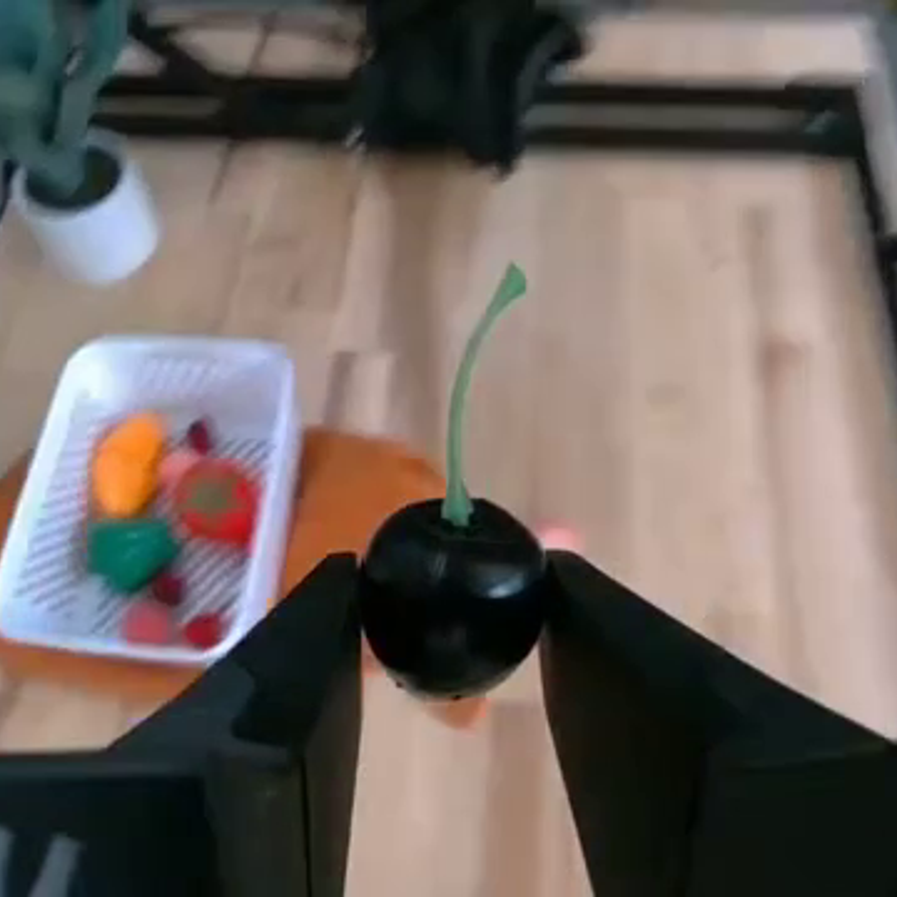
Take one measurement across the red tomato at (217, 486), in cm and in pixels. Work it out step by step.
Physical size ≈ 5.0 cm
Edge pixels: (207, 537), (223, 459)
Size in pixels = √((223 − 207)² + (537 − 459)²) = 80 px
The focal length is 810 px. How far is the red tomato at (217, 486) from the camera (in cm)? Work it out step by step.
Depth = focal length × physical size / size in pixels = 810 × 5.0 / 80 = 50.6 cm
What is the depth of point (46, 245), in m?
0.64
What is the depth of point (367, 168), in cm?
71.7
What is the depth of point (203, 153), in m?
0.74
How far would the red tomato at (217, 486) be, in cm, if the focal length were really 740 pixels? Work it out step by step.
Depth = focal length × physical size / size in pixels = 740 × 5.0 / 80 = 46.2 cm
